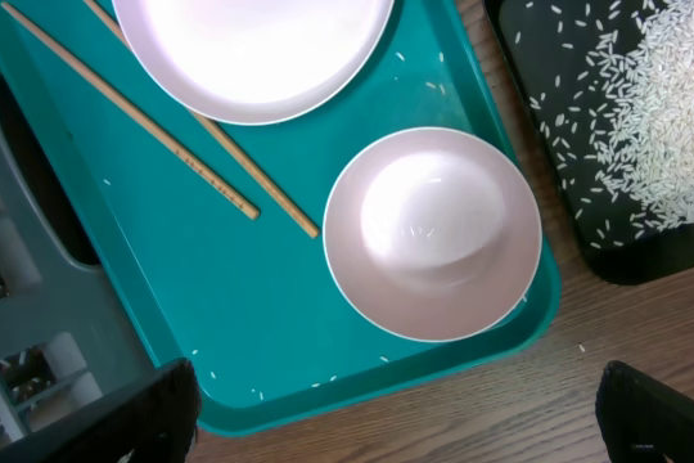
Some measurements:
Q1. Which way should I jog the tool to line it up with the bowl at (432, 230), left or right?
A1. right

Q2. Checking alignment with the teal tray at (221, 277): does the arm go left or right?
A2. It's left for the teal tray at (221, 277).

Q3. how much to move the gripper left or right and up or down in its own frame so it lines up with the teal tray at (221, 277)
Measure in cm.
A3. Go 13.3 cm to the left and 9.1 cm down.

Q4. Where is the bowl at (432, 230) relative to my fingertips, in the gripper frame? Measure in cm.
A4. In the end effector's own frame, reaching the bowl at (432, 230) takes a move of 2.3 cm to the right, 4.3 cm down and 17.8 cm forward.

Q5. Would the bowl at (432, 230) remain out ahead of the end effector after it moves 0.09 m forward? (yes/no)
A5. Yes

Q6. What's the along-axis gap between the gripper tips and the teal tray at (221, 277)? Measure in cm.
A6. Looks like 19.7 cm.

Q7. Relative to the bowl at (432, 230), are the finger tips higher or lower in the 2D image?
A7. The finger tips are lower in the 2D image.

